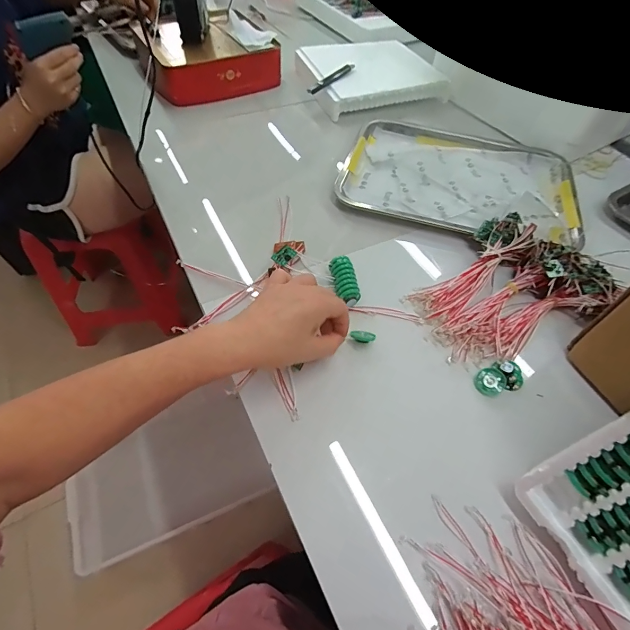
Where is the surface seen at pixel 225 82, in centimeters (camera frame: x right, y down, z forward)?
(-16.6, -43.2, 69.1)

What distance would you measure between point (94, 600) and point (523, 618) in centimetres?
91.2

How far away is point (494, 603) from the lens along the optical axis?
271mm

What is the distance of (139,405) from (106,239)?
2.973ft

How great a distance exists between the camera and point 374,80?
0.674 meters

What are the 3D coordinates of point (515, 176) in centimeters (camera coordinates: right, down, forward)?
(31.7, -21.9, 58.6)

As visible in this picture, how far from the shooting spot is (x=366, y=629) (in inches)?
10.65

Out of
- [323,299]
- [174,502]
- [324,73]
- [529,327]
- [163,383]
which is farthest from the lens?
[174,502]

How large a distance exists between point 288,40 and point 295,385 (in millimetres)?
863

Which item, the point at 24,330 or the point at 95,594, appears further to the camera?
the point at 24,330

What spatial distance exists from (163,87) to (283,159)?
26.8 centimetres

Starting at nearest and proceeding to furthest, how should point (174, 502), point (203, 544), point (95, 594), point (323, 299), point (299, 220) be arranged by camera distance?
point (323, 299) → point (299, 220) → point (95, 594) → point (203, 544) → point (174, 502)

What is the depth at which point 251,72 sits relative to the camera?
70.1cm

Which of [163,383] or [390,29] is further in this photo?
[390,29]

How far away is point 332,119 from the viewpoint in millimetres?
680

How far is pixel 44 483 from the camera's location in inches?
10.19

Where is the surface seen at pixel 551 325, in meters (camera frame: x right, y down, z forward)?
(0.277, 0.012, 0.435)

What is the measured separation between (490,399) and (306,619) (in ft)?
0.917

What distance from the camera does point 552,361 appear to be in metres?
0.413

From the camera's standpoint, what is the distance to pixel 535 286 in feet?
1.447

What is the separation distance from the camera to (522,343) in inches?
16.52

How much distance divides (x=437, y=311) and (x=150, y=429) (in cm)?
87.5
